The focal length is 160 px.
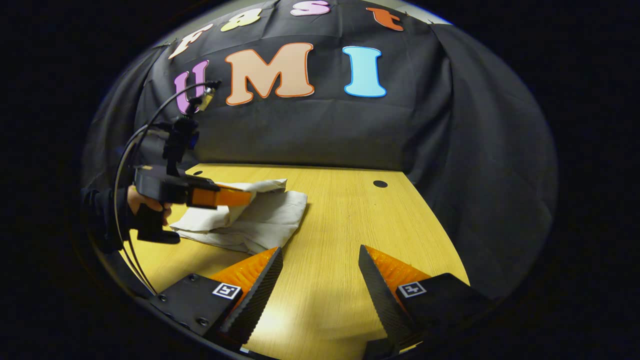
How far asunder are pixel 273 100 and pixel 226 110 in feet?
0.78

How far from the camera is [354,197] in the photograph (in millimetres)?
487

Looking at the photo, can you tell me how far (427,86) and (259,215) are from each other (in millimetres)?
823

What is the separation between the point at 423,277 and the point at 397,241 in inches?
10.64

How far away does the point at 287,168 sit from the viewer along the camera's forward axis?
69.0cm

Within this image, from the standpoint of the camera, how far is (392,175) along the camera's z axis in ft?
2.08

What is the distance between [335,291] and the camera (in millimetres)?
212

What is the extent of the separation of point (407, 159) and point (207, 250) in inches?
31.23

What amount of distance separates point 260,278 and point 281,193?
344 millimetres

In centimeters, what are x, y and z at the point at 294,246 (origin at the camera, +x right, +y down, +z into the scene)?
(-5.6, 15.0, 31.3)

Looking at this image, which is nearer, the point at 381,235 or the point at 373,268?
the point at 373,268

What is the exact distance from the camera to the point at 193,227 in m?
0.31

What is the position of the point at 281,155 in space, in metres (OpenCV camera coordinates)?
(-0.172, -0.141, 0.682)

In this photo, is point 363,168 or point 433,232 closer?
point 433,232

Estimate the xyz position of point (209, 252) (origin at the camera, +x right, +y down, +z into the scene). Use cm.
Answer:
(-24.8, 17.4, 26.3)

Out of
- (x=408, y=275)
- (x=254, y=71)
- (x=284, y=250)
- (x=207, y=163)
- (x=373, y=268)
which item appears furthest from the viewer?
(x=207, y=163)

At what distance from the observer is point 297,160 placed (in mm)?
689

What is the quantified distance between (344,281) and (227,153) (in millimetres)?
776

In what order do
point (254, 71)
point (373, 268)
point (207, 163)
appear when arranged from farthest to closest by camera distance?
point (207, 163), point (254, 71), point (373, 268)

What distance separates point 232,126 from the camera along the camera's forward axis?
608 millimetres

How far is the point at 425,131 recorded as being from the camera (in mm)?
552

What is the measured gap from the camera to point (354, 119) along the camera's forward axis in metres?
0.56

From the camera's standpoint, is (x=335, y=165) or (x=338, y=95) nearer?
(x=338, y=95)
